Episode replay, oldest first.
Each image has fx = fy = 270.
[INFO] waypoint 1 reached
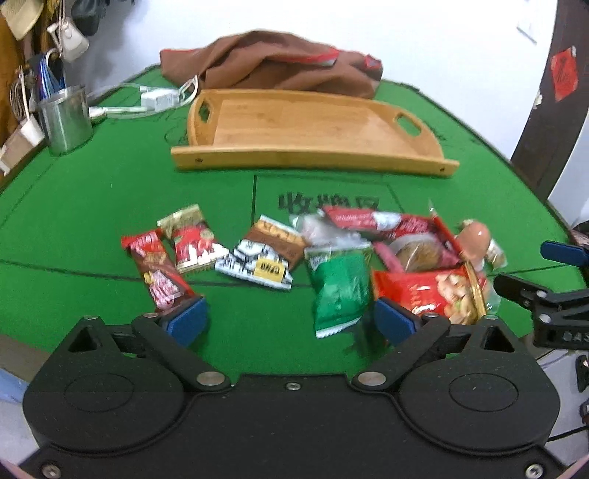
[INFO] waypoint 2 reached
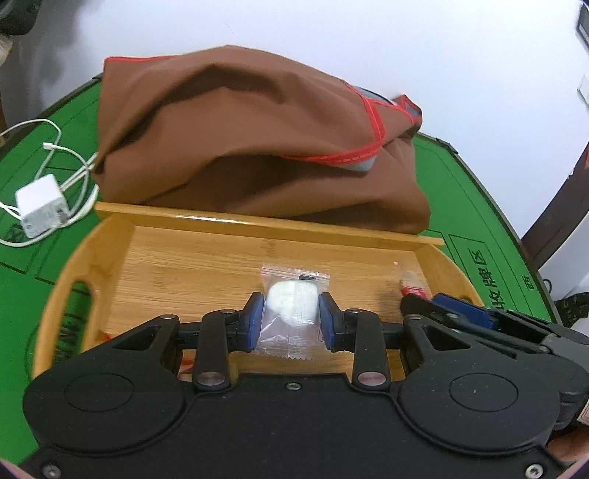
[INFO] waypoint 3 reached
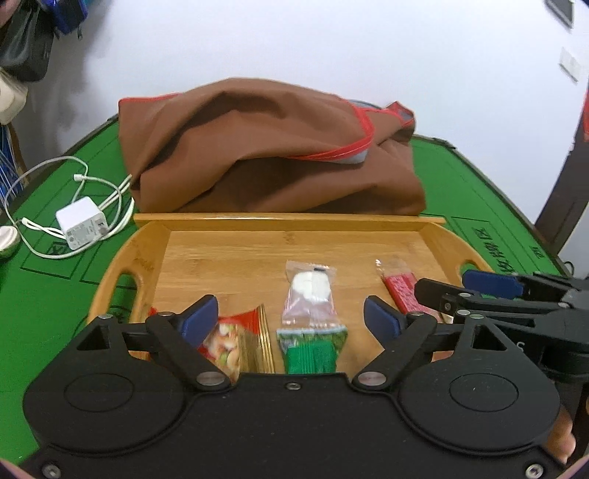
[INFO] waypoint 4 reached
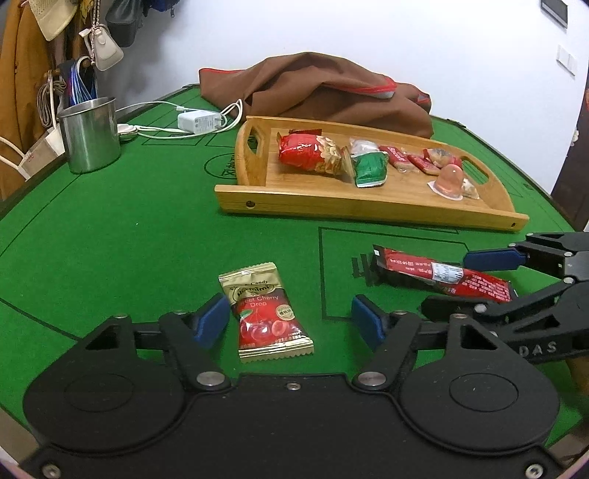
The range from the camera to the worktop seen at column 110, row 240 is 20.4 centimeters.
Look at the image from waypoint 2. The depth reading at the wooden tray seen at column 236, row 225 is 23.8 centimeters.
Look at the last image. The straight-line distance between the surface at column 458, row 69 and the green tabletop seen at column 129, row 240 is 108.3 centimeters.
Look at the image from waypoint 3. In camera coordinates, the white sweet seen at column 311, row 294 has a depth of 21.2 centimeters.
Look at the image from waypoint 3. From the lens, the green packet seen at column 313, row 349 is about 16.8 centimeters away.
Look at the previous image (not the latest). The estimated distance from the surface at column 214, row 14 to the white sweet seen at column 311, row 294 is 68.3 centimeters.
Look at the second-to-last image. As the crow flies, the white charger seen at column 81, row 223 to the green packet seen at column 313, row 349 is 27.1 centimeters.
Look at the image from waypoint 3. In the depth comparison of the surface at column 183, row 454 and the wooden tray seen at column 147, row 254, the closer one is the surface at column 183, row 454.
